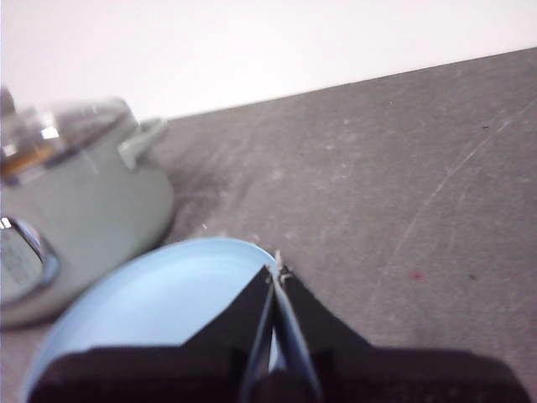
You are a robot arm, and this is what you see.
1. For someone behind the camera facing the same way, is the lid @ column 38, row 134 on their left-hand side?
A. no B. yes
B
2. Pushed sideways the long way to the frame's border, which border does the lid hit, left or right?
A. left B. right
B
